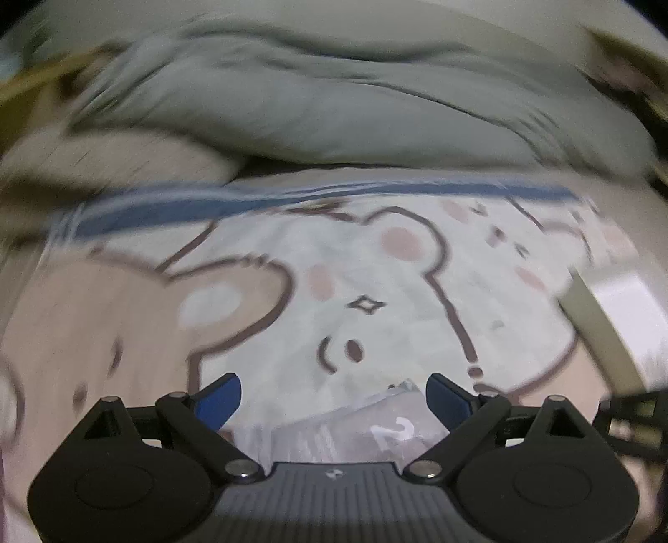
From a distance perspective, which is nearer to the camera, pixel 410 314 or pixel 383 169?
pixel 410 314

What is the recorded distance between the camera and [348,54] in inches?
23.13

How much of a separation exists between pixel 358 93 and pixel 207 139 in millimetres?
288

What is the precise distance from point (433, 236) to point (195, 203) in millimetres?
299

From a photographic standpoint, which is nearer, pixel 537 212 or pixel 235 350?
pixel 235 350

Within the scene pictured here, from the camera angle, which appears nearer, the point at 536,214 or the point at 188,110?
the point at 188,110

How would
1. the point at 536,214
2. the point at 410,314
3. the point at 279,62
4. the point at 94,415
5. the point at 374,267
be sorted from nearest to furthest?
1. the point at 94,415
2. the point at 410,314
3. the point at 374,267
4. the point at 536,214
5. the point at 279,62

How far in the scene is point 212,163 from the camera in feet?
1.375

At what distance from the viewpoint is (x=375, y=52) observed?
60.0cm

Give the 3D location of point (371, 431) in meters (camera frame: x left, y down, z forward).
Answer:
(-0.026, 0.085, 0.198)

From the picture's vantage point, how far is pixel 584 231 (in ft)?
1.320

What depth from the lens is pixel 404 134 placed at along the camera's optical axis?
0.484 m

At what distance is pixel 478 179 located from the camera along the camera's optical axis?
0.491 m

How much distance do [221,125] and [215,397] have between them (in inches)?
16.65

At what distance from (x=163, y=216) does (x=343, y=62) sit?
50.1 centimetres

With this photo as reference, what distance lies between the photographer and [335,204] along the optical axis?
362 mm

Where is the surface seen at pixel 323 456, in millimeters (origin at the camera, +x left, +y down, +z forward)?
(6, 99, 187)

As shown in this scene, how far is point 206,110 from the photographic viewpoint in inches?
14.13

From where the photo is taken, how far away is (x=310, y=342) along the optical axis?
26.6 cm

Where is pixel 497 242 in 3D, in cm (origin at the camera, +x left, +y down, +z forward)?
(-21.2, -8.0, 35.7)

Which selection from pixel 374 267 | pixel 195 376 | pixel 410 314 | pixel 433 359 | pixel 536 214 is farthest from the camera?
pixel 536 214

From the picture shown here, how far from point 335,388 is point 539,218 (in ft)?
1.334

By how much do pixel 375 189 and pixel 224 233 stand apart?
0.214 meters
